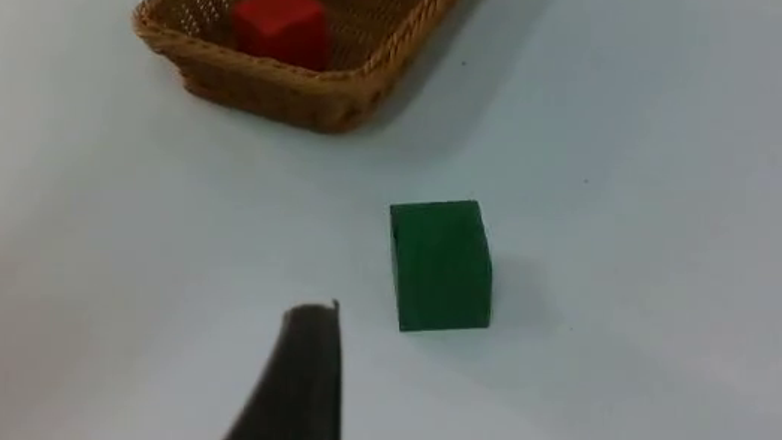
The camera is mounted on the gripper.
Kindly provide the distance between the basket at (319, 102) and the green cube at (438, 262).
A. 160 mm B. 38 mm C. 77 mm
A

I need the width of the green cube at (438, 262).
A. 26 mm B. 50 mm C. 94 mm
B

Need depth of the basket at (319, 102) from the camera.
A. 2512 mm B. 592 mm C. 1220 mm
B

